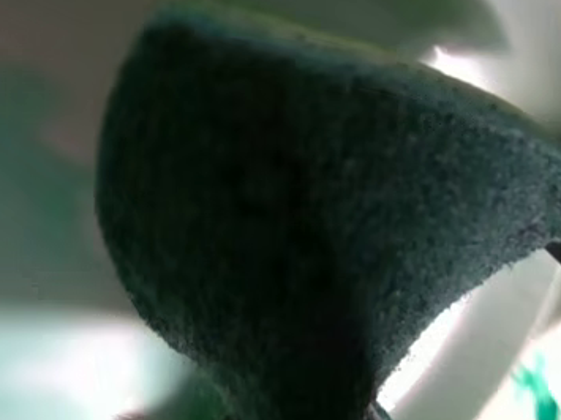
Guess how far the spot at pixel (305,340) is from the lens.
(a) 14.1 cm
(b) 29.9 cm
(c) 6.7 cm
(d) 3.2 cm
c
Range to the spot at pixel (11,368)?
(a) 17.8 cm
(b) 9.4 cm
b
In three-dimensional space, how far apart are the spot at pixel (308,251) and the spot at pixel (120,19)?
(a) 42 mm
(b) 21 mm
a
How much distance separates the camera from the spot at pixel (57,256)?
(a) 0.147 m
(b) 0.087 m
b
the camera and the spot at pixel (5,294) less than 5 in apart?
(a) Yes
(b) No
a
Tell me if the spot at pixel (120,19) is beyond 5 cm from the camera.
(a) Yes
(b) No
a
